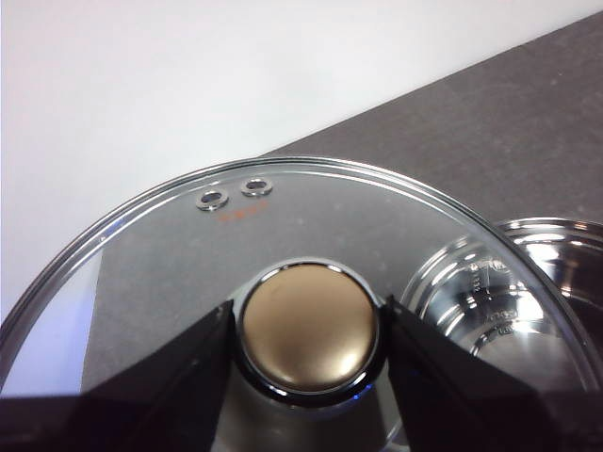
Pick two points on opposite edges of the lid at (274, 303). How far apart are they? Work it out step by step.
Physical span ≈ 20.6 cm
Endpoints: (19, 302), (566, 305)
Span in the image = √((566 − 19)² + (305 − 302)²) = 547 px
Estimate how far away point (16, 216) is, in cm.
76.4
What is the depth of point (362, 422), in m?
0.13
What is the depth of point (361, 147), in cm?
76.4
